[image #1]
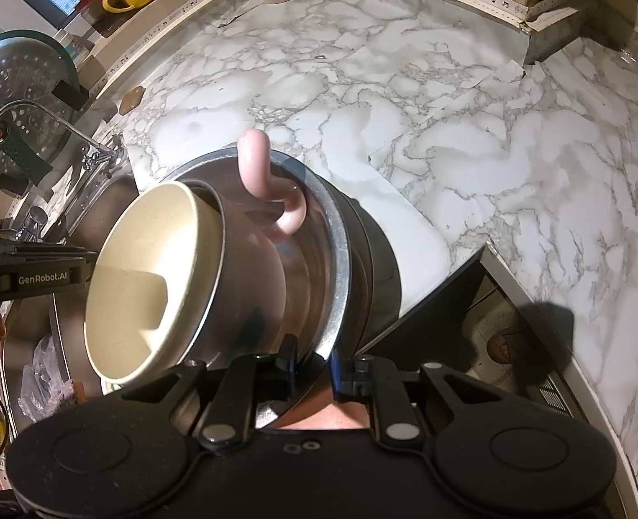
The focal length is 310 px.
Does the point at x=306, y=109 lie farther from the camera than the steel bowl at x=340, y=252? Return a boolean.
true
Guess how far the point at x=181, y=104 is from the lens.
38.6cm, roughly.
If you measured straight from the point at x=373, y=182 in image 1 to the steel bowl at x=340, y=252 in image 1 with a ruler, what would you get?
About 13.0cm, straight-line.
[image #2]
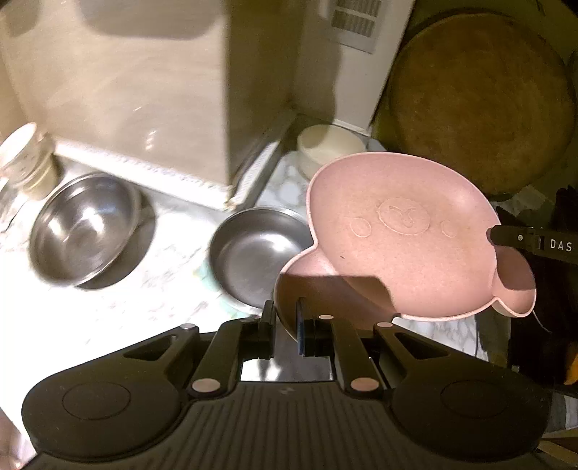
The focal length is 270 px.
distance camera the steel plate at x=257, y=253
31.9cm from the camera.
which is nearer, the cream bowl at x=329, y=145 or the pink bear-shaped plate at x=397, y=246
Pretty sure it's the pink bear-shaped plate.
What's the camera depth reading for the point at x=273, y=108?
34.0cm.
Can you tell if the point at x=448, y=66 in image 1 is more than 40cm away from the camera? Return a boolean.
false
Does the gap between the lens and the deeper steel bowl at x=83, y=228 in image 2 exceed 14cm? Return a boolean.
true
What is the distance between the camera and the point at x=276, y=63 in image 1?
Roughly 34.8cm.
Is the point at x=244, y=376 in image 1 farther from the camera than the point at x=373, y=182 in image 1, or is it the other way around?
I'd go with the point at x=373, y=182 in image 1.
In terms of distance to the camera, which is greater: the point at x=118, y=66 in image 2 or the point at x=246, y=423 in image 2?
Looks like the point at x=118, y=66 in image 2.
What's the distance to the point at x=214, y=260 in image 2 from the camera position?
Maybe 27.9cm.
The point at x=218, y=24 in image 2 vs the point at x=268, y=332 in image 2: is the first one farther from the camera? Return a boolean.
true
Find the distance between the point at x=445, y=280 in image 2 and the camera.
18.5cm or so.
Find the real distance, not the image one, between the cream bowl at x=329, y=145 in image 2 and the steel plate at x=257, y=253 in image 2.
It comes to 24.4cm.
